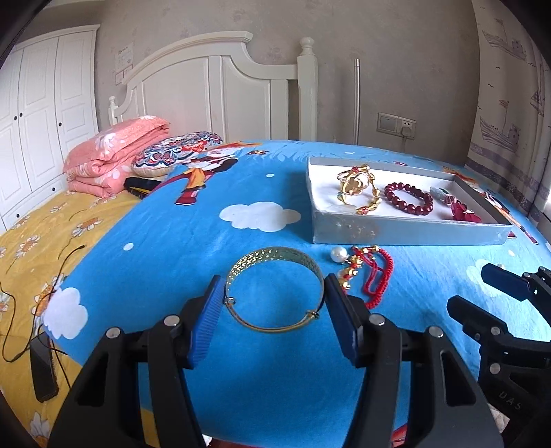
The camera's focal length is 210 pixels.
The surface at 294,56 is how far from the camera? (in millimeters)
about 704 mm
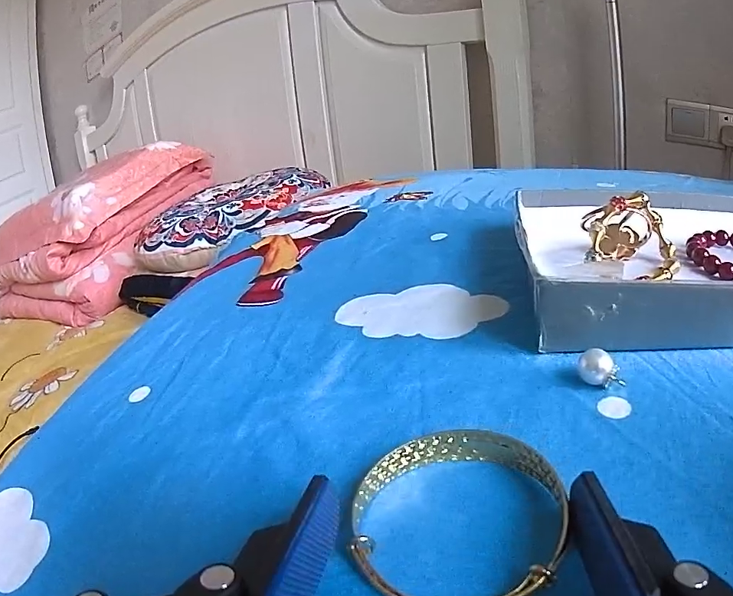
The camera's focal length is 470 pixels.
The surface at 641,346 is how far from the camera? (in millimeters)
about 172 mm
